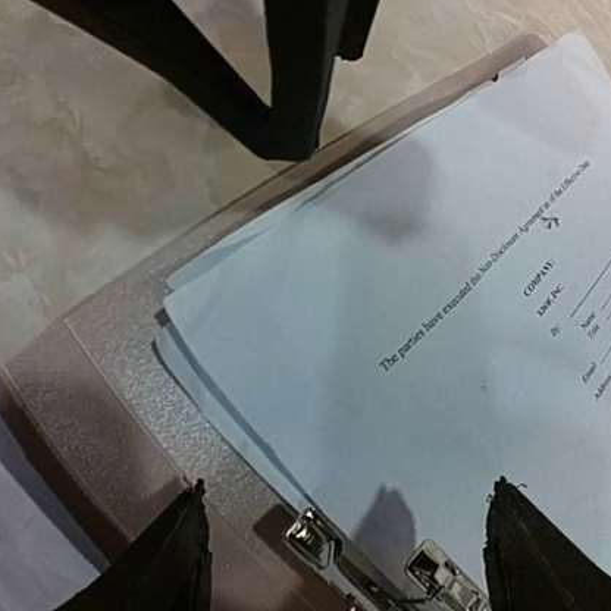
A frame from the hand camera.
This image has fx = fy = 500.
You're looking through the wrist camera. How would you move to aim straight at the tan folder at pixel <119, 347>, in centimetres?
5.6 to the left, 1.9 up
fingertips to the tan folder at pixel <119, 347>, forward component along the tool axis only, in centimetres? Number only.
3.2
